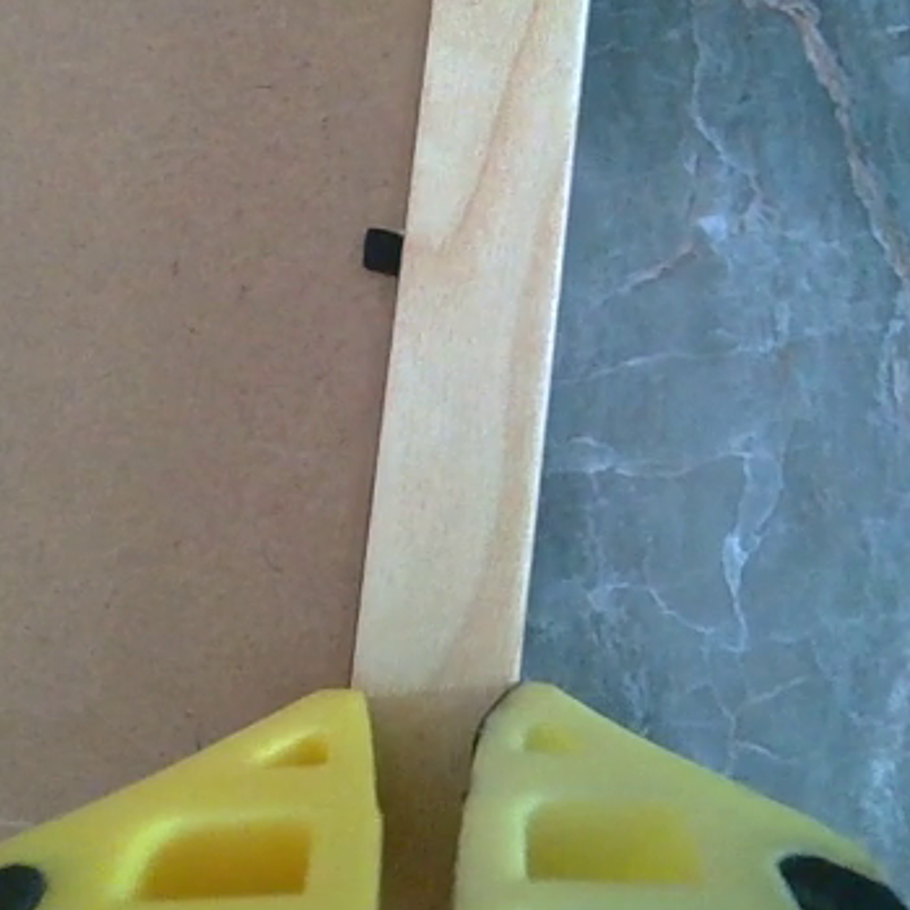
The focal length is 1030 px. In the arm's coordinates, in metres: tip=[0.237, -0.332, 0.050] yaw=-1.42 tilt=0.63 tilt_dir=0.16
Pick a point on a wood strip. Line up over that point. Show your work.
Wood strip: pixel (456, 482)
Where the gripper would land: (438, 733)
Offset right in the picture ~ 0.003 m
Offset up in the picture ~ 0.024 m
Picture right, in the arm's axes = (cos(yaw), sin(yaw)) = (cos(-1.42), sin(-1.42)) = (0.150, -0.989)
Picture up, in the arm's axes = (-sin(yaw), cos(yaw)) = (0.989, 0.150)
Move = offset right * picture right + offset up * picture up = 0.003 * (0.150, -0.989) + 0.024 * (0.989, 0.150) = (0.024, 0.001) m
Goal = tip + move = (0.237, -0.332) + (0.024, 0.001) = (0.261, -0.331) m
Length of the move = sqrt(0.024**2 + 0.001**2) = 0.024 m
Lined up to begin with (within 0.02 m)? 0.024 >= 0.02, so no
